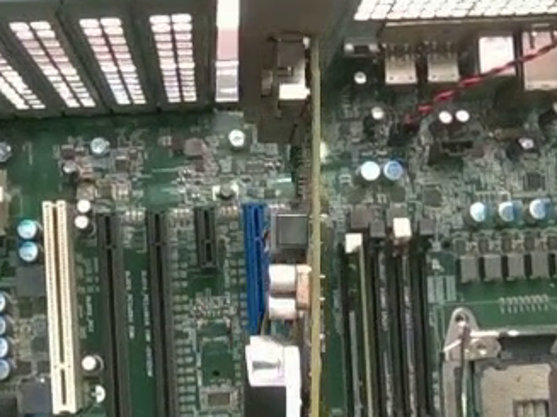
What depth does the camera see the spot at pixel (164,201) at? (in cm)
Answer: ~28.7 centimetres.
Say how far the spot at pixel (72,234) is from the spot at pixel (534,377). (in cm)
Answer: ~20.7 centimetres.
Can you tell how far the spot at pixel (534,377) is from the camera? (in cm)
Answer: ~29.0 centimetres.
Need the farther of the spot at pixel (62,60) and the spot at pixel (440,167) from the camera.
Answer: The spot at pixel (440,167).
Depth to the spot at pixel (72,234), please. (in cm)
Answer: ~27.6 centimetres.
